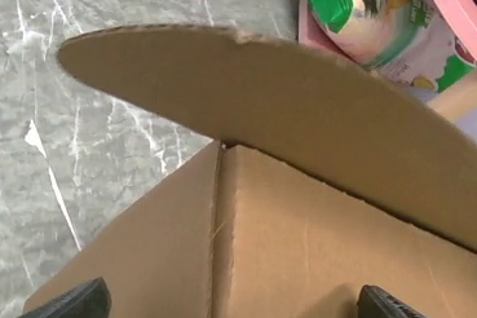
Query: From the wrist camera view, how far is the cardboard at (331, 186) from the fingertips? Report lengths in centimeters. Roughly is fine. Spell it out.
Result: Five centimetres
